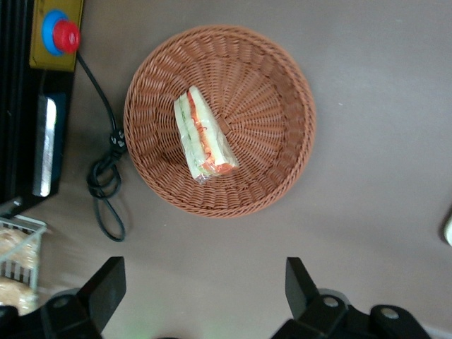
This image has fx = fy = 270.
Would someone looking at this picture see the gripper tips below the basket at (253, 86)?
yes

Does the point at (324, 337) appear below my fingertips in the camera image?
yes

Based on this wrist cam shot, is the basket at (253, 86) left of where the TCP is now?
no

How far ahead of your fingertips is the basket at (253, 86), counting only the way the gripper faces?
approx. 29.5 cm

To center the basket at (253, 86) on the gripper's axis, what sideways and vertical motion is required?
right 5.4 cm / up 14.2 cm

